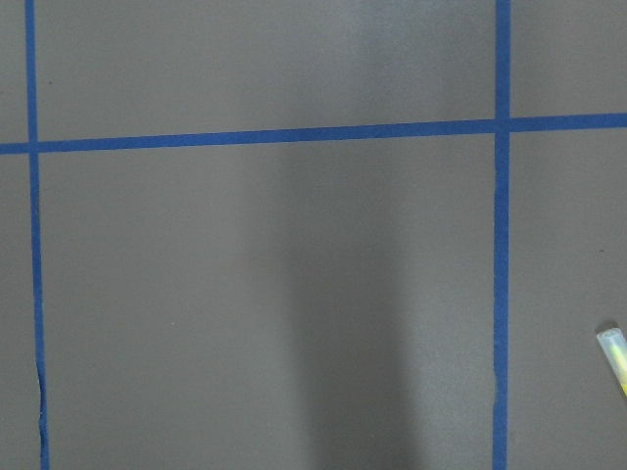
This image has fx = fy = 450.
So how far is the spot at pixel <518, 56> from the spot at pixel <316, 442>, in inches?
13.1
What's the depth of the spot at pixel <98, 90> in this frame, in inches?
15.5
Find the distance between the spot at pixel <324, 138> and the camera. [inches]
14.0
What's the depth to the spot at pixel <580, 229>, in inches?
12.5
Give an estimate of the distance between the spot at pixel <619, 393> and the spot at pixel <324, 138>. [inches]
11.1
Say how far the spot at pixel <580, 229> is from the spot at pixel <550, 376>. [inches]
4.3
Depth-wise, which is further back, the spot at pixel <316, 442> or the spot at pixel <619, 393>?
spot at pixel <316, 442>
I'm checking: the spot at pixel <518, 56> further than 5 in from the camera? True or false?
true
